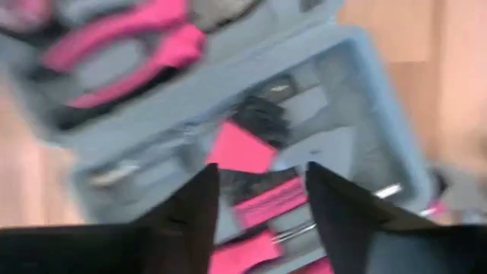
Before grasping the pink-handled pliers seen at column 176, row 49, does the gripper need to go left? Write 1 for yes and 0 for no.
1
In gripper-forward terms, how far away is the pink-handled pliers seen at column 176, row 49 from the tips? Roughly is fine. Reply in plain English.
Measured along the approach axis, the fingertips are short of the pink-handled pliers seen at column 176, row 49 by 6 cm.
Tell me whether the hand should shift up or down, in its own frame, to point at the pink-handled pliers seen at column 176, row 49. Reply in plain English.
To aim directly at the pink-handled pliers seen at column 176, row 49, the end effector must shift, in its own frame, up.
